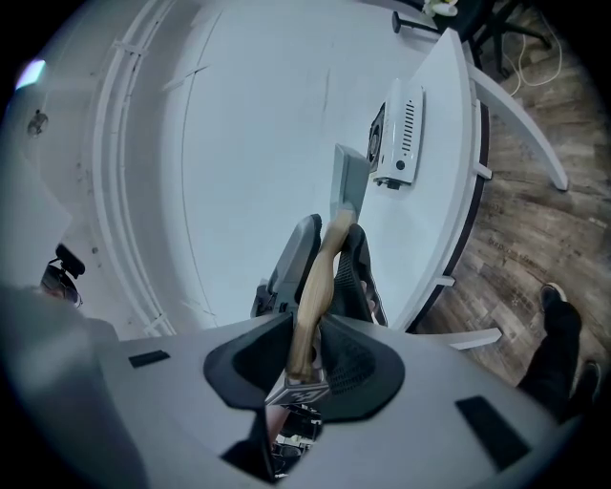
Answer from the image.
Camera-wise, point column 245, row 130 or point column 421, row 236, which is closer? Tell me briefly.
Point column 421, row 236 is closer to the camera.
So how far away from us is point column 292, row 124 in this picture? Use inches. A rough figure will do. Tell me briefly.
27 inches.
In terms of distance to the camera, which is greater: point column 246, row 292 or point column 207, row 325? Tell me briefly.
I'd go with point column 207, row 325.
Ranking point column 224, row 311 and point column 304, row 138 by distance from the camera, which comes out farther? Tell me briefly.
Point column 224, row 311 is further away.
